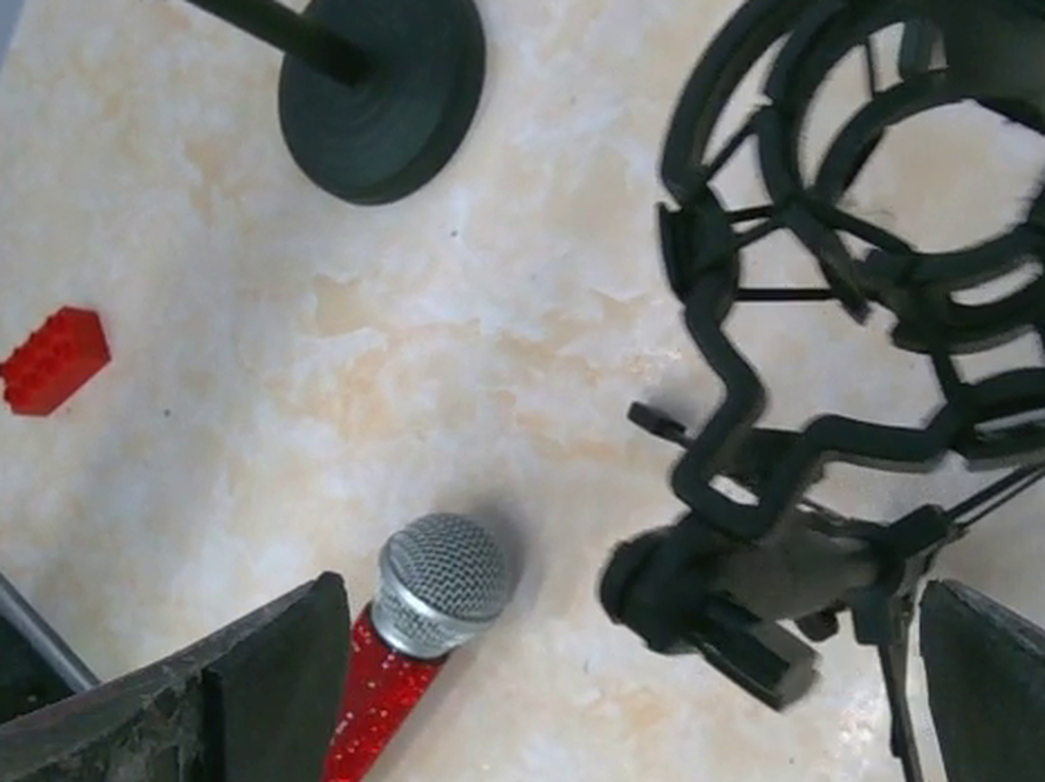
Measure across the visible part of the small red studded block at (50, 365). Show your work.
Actual size: about 6.8 cm
Opposite edges: (8, 403), (100, 321)
Apparent size = sqrt((100 - 8)^2 + (403 - 321)^2) = 123 px
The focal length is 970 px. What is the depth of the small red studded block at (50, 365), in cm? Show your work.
Depth = focal length * actual size / apparent size = 970 * 6.8 / 123 = 53.6 cm
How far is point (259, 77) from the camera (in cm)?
47.5
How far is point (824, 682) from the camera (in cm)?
33.5
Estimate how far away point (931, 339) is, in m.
0.150
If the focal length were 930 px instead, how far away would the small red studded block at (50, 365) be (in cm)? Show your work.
Depth = focal length * actual size / apparent size = 930 * 6.8 / 123 = 51.4 cm
